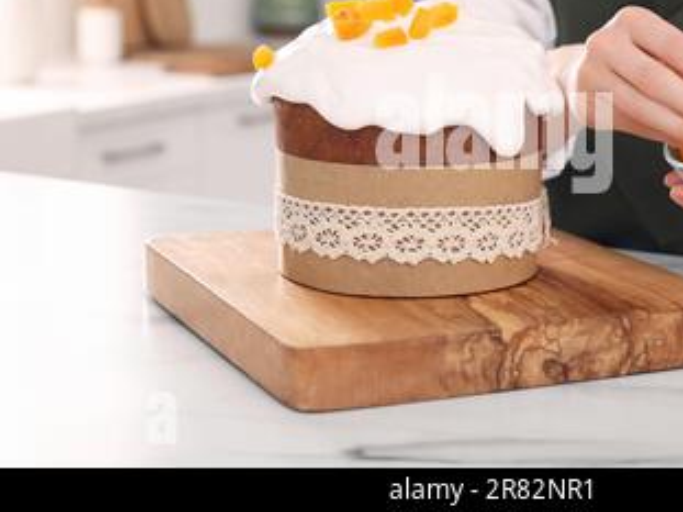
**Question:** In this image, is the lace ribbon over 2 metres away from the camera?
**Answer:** No

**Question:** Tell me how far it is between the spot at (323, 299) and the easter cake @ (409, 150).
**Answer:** 0.10 metres

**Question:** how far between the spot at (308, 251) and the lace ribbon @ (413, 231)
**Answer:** 0.07 metres

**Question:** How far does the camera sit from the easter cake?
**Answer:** 1.38 metres

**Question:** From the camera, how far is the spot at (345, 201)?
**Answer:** 1.39 metres

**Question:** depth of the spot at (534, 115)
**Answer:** 1.42 metres

